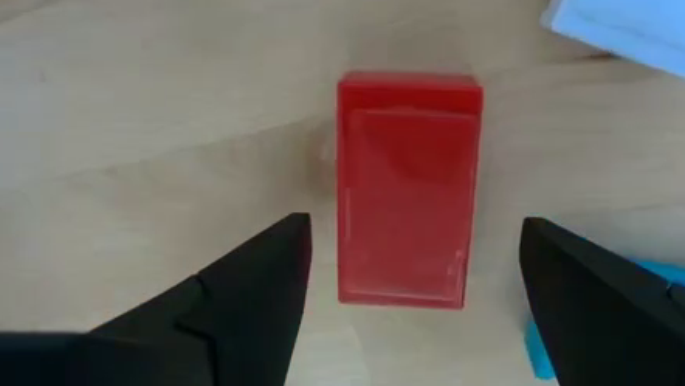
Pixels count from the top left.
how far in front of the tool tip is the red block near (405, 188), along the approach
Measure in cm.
~0.7 centimetres
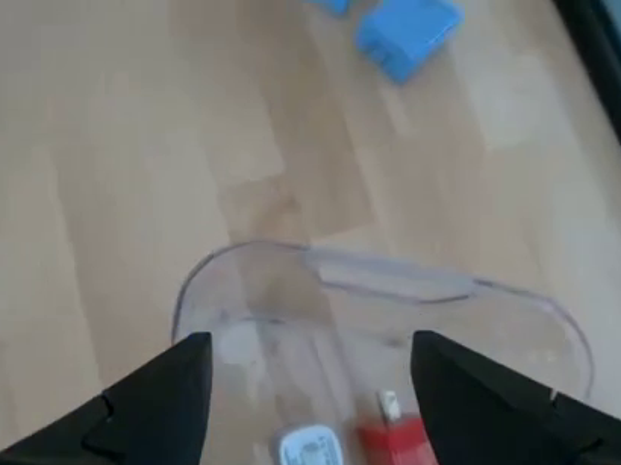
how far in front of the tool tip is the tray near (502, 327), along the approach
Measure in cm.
~18.0 centimetres
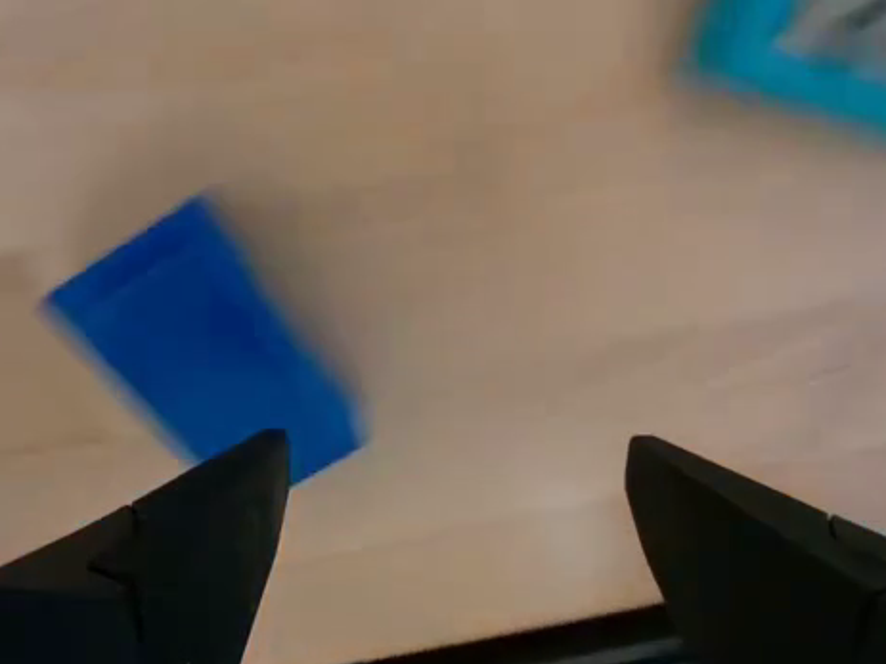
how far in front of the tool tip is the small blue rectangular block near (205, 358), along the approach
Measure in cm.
~2.2 centimetres
